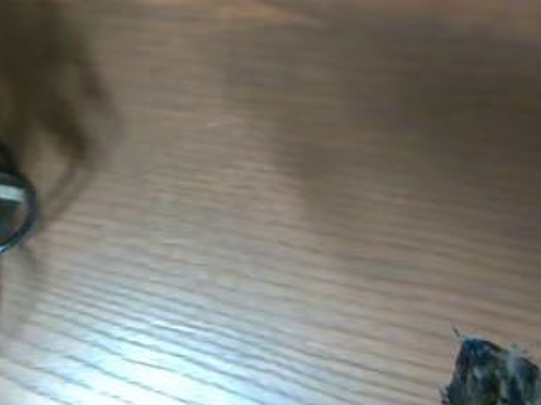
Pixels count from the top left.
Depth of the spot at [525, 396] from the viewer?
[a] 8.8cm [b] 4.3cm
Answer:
a
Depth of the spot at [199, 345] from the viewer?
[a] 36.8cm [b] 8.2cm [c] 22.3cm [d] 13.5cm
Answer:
c
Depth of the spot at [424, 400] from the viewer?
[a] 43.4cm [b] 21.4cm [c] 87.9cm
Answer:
b
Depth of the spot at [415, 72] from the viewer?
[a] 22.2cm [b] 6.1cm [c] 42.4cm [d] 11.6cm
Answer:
a
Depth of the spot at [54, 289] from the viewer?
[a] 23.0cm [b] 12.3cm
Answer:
a
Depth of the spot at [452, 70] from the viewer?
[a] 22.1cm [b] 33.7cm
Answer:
a
